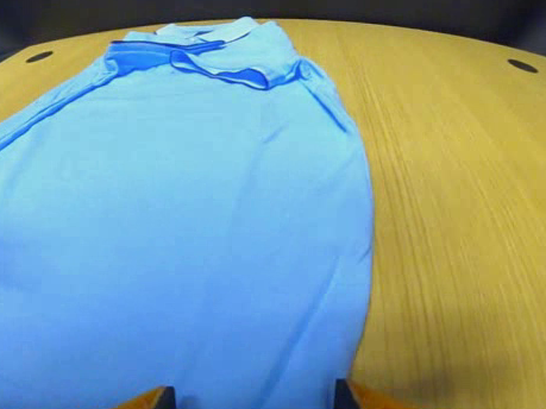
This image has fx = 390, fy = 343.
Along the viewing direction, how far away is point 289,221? Around 21.7 centimetres.
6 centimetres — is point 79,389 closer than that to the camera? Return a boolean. False
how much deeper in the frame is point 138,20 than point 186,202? Something like 39.7 centimetres.
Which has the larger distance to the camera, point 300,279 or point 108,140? Point 108,140 is more distant.
